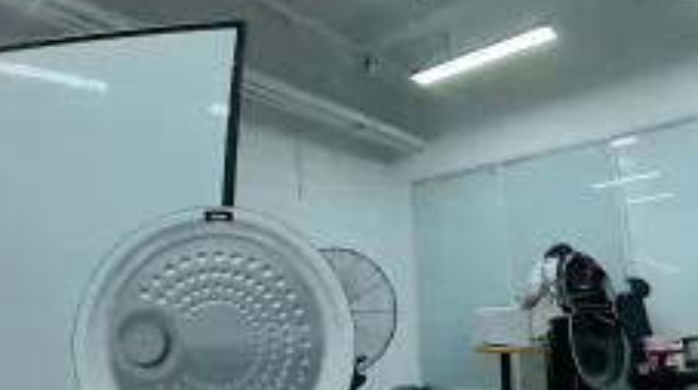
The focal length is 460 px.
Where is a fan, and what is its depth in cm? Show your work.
Location: (370, 296)
Edge pixels: (352, 250), (378, 360)
Span in the image = sqrt((378 - 352)**2 + (360 - 250)**2) = 113 px
True span ~ 69.3 cm
Distance = focal length * true span / span in the image = 460 * 69.3 / 113 = 282.1 cm
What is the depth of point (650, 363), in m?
2.863
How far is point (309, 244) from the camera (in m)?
0.452
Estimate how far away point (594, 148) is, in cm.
396.3
